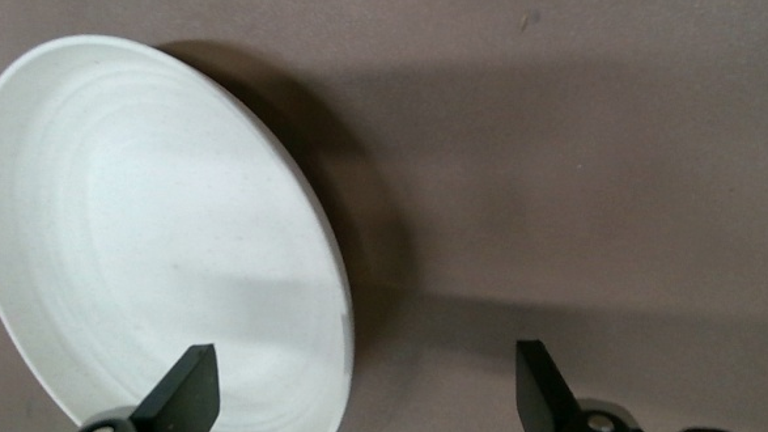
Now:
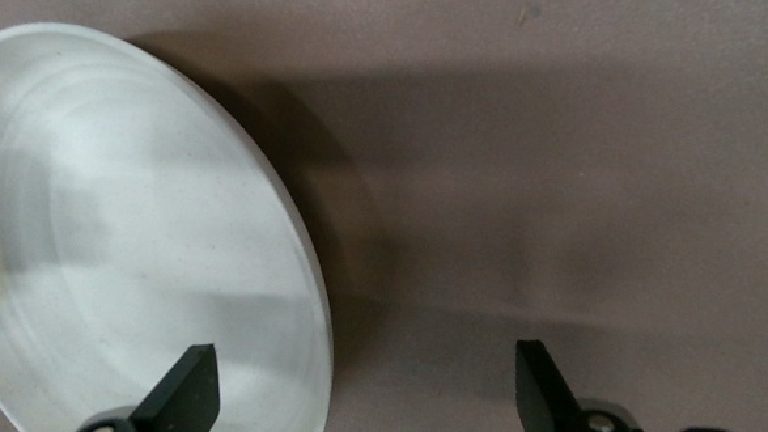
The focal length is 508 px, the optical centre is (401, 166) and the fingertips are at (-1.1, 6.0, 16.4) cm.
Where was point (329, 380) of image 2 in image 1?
[350, 361]
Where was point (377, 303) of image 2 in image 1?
[395, 288]
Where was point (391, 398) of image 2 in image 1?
[408, 375]
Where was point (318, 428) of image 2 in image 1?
[339, 407]
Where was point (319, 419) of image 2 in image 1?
[341, 398]
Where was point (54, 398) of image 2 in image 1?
[94, 381]
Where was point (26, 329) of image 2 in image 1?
[67, 317]
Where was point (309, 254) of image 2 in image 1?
[331, 244]
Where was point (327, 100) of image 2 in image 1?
[345, 100]
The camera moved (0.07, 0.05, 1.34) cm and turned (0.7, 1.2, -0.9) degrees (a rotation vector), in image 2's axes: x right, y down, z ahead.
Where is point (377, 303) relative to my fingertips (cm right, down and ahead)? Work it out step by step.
Same point in image 1: (395, 288)
Lens distortion: small, but there's too little parallax to triangulate reliably
Depth by eye ≈ 17.5 cm
Right of the camera = (x − centre x) × depth / focal length = (377 − 401) × 17.5 / 508 = -0.8 cm
Down from the camera = (y − centre y) × depth / focal length = (303 − 166) × 17.5 / 508 = 4.7 cm
Offset = (right, down, depth) − fingertips = (-0.8, 4.7, 17.5) − (-1.1, 6.0, 16.4) = (0.3, -1.3, 1.1) cm
Between the fingers? maybe
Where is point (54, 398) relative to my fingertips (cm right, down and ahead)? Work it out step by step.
Same point in image 1: (94, 381)
Lens distortion: small
Without the rotation = (94, 381) rotated by (-0.7, -1.2, 0.9) degrees = (74, 386)
Parallax in x = 74 − 54 = 20 px
Pixels from centre = 74 − 401 = -327 px
Depth = (focal length × move right − pixels from centre × move ahead) / parallax = (508 × 0.07 − (-327) × 1.34) / 20 = (35.56 − (-438.18)) / 20 = 473.74 / 20 = 23.7 cm
Right of the camera ≈ -16.4 cm
Down from the camera ≈ 10.9 cm
Offset = (right, down, depth) − fingertips = (-16.4, 10.9, 23.7) − (-1.1, 6.0, 16.4) = (-15.3, 4.9, 7.3) cm
Between the fingers? no
